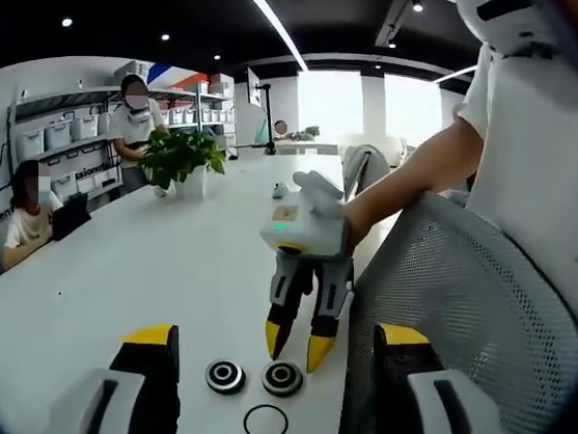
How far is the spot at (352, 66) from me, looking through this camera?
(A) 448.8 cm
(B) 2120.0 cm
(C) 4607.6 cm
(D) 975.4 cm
A
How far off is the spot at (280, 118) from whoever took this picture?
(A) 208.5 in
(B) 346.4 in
A
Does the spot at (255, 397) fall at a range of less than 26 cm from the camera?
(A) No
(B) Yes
B
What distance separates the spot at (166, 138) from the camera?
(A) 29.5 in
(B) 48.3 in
A
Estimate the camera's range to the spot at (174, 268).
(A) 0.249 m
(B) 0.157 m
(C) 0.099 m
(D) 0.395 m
D
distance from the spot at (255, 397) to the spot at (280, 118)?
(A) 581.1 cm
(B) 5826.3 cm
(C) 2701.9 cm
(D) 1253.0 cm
A
